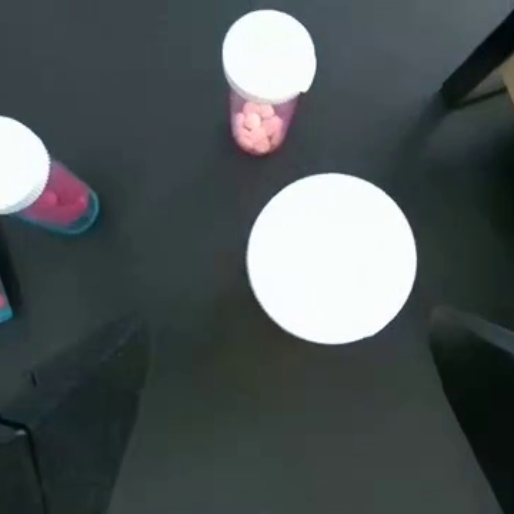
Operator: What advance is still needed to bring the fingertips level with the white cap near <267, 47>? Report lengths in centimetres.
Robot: 5
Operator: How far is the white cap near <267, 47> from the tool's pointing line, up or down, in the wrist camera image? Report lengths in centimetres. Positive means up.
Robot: +6
